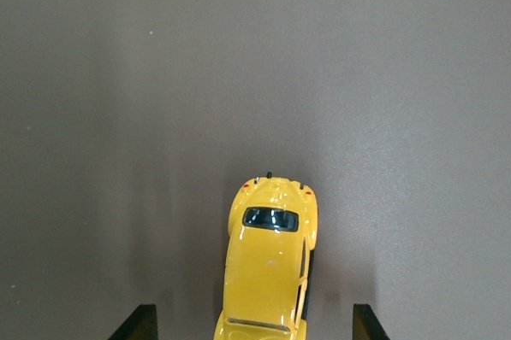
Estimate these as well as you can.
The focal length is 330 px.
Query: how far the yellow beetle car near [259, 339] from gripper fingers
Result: 13 mm
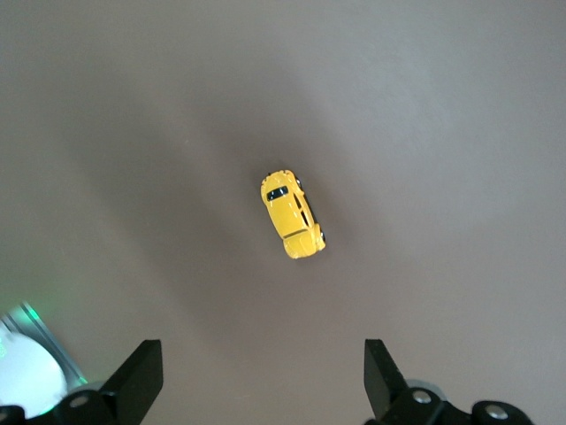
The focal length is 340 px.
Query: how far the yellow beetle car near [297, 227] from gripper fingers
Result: 227 mm
